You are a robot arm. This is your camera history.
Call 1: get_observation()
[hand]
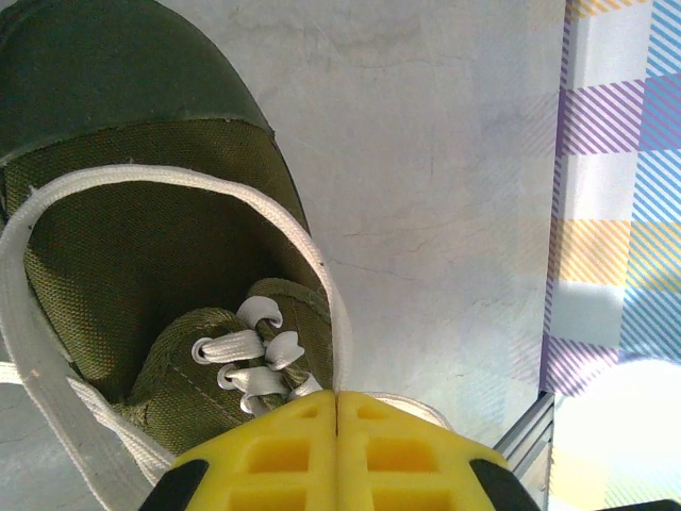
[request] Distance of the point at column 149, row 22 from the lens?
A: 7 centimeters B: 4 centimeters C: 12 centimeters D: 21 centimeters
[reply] C
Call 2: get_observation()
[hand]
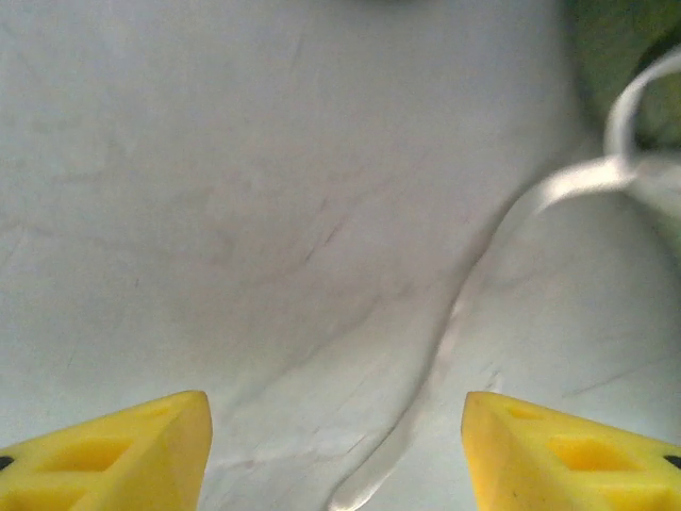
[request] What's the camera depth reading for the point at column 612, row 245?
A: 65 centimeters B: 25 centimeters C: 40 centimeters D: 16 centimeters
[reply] D
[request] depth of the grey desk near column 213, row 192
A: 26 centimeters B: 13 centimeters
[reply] B
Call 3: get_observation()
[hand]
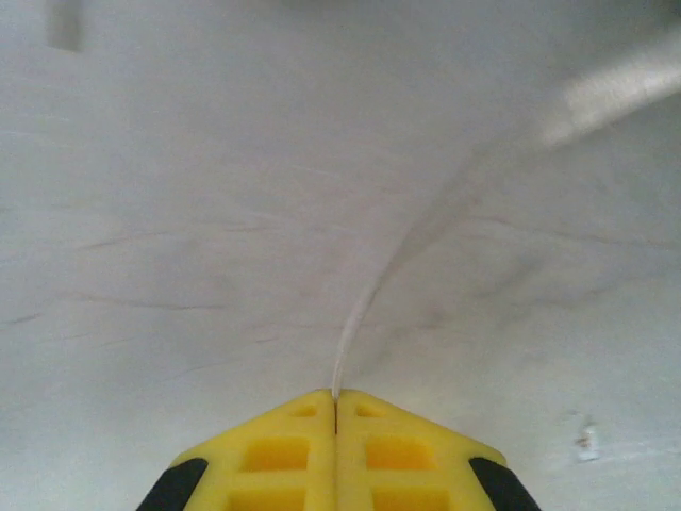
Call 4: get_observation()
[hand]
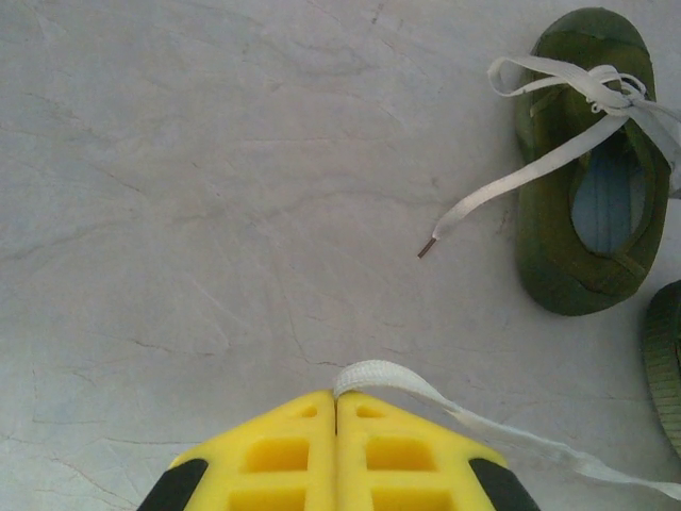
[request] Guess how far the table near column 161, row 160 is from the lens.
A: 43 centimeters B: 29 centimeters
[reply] B
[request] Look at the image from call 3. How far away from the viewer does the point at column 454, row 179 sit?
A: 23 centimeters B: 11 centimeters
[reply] B
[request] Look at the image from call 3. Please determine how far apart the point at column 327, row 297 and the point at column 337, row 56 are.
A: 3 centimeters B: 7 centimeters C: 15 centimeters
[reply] B
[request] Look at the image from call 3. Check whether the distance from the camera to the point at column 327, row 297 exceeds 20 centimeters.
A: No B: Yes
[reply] A
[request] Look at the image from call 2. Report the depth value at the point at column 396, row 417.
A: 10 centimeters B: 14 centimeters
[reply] B
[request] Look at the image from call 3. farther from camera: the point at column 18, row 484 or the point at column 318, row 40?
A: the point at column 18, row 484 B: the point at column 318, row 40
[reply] A
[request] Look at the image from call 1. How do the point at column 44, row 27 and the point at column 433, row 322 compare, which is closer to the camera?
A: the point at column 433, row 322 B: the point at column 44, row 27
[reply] B
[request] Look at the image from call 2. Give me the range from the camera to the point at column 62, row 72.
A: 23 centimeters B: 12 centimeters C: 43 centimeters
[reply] B
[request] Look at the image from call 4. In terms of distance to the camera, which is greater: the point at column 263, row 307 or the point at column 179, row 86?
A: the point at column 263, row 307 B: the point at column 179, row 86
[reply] B
